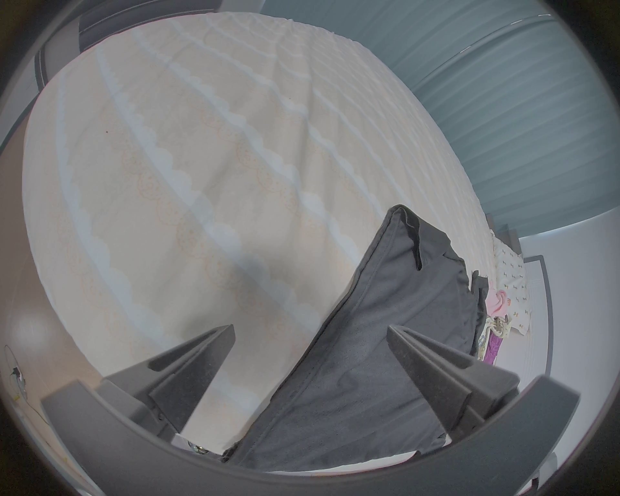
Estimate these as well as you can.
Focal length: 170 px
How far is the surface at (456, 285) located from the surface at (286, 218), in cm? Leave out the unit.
36.7
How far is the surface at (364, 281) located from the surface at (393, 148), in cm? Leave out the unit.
25.7
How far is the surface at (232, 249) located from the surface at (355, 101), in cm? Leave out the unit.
33.1
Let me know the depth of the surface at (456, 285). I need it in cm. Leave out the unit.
27.4
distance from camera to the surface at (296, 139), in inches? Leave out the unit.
6.0
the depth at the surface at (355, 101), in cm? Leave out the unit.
24.0
